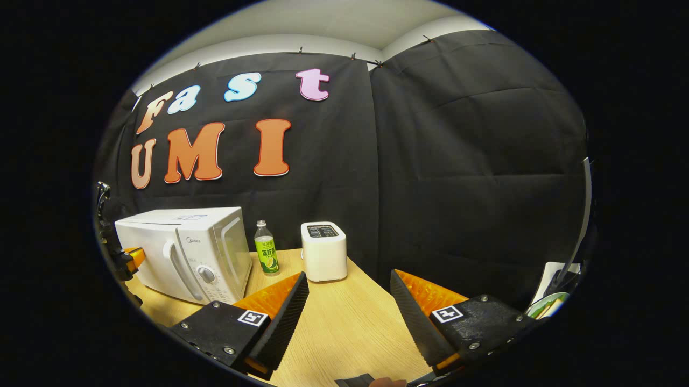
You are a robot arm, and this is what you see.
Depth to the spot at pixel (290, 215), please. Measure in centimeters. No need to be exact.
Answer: It's 75 cm away.
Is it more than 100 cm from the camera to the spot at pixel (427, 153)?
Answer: no
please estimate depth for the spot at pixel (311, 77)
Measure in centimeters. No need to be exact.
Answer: I'd estimate 74 cm.
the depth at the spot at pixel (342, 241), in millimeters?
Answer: About 446 mm.
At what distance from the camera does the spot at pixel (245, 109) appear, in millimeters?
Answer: The camera is 625 mm from the spot at pixel (245, 109).
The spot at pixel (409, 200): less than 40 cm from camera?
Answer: no
